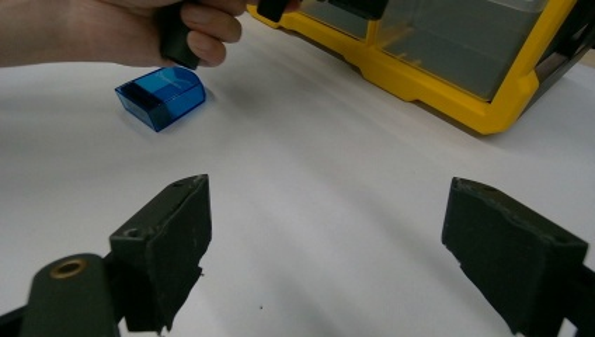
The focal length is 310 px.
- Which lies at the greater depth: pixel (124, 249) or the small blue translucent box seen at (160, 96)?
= small blue translucent box seen at (160, 96)
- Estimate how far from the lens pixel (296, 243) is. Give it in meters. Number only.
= 0.18
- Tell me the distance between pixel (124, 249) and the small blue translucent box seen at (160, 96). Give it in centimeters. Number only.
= 22
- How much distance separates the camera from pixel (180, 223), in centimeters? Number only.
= 8
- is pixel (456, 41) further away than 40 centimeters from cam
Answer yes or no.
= No
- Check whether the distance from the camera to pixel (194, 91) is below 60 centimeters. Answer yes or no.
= Yes
